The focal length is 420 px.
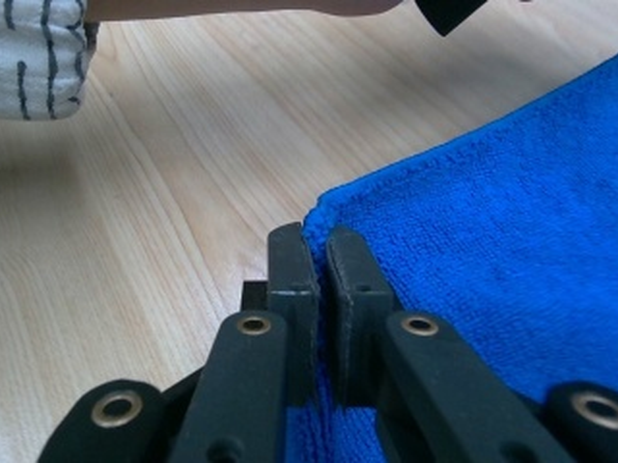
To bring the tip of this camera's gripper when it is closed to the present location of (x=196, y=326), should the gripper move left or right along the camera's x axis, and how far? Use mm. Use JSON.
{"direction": "left", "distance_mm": 38}

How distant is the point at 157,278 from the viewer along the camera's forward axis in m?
0.148

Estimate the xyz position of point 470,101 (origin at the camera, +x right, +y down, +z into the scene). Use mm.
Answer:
(79, -65, 214)

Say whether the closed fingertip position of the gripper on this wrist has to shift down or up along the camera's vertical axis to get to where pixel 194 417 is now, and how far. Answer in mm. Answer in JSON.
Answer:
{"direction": "down", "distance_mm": 16}

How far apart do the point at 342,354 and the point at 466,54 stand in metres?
0.213

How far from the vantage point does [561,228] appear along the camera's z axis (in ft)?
0.580

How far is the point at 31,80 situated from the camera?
0.125 meters

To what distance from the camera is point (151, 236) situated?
0.157 meters

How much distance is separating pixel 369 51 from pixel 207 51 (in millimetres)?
89

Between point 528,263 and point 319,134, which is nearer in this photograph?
point 528,263

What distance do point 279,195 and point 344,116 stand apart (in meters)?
0.058

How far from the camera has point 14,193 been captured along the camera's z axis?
162mm

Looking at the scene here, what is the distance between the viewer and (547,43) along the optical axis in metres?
0.247

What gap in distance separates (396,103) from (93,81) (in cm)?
15.3

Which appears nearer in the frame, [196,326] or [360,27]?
[196,326]

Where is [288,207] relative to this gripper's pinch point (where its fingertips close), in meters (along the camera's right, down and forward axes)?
(-0.008, -0.016, 0.057)

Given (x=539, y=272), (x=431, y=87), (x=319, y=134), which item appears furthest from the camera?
(x=431, y=87)

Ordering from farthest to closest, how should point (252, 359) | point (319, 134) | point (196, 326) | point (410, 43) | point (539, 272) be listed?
point (410, 43) > point (319, 134) > point (539, 272) > point (196, 326) > point (252, 359)

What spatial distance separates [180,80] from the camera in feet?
0.685

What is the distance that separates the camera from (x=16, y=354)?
128mm

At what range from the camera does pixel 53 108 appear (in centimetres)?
13.5

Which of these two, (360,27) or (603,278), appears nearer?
(603,278)

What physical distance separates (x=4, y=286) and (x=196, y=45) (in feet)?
0.511

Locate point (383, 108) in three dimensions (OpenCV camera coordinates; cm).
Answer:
(3.6, -6.0, 20.7)

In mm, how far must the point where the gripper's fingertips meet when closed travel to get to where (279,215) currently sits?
57

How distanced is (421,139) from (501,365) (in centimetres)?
10.4

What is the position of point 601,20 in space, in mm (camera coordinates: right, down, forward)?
(174, -127, 265)
